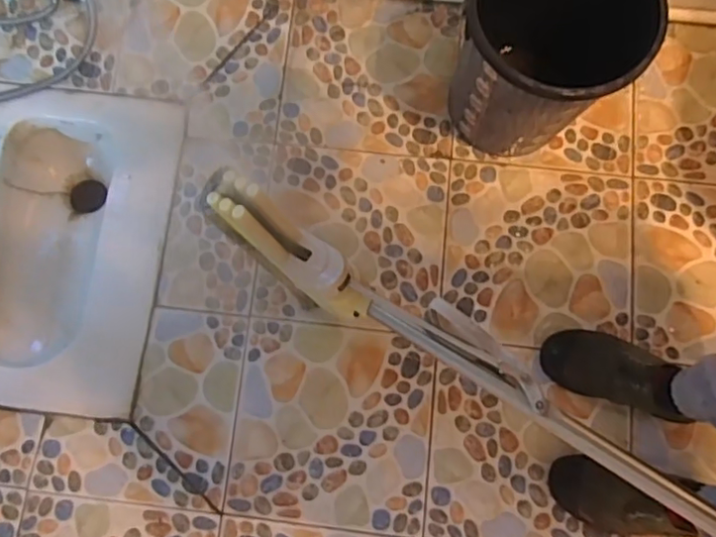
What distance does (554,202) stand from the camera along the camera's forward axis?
0.977 metres

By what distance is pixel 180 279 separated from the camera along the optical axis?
3.065 ft

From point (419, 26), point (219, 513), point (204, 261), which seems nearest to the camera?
point (219, 513)

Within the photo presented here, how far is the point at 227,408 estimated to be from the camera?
88.1 centimetres

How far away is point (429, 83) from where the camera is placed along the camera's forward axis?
101.4 cm

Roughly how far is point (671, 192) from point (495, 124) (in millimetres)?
331

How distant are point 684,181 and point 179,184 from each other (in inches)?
33.09

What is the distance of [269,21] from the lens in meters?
1.032

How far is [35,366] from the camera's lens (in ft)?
2.978

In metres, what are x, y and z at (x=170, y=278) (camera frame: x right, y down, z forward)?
(-0.309, 0.017, 0.935)

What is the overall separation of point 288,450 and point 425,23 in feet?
2.488

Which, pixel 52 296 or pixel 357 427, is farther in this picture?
pixel 52 296

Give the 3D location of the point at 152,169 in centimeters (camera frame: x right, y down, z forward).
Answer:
(-35.4, -16.9, 96.9)

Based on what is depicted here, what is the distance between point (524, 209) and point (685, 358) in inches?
13.06

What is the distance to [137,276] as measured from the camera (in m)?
0.931

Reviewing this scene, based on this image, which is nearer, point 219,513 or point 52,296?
point 219,513

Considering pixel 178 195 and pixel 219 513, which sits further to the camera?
pixel 178 195

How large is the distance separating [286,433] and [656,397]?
1.757ft

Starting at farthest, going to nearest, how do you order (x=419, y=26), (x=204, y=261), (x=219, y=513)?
(x=419, y=26), (x=204, y=261), (x=219, y=513)

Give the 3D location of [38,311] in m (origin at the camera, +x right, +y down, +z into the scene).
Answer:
(-0.569, 0.077, 0.989)

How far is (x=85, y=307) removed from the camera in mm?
923

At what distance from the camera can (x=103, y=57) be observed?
1.012 metres

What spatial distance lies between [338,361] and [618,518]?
17.72 inches
